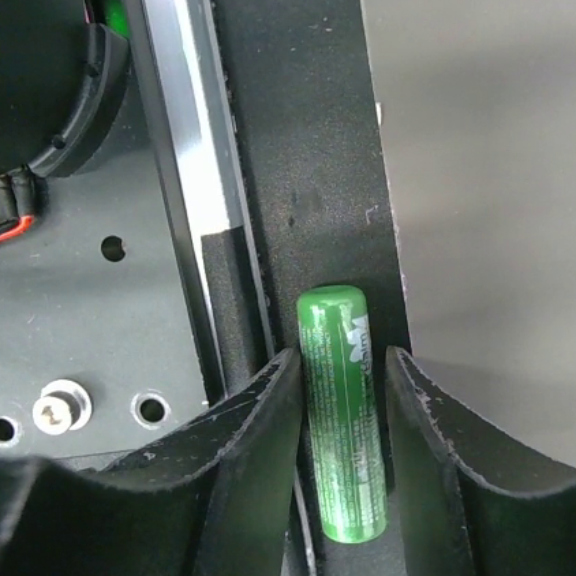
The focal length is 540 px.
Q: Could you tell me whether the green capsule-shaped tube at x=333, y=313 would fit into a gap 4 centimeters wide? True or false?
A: True.
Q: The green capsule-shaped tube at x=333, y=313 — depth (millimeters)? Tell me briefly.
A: The camera is separated from the green capsule-shaped tube at x=333, y=313 by 130 millimeters.
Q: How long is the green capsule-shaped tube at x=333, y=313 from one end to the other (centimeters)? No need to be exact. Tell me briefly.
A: The span of the green capsule-shaped tube at x=333, y=313 along its longest direction is 7 centimeters.
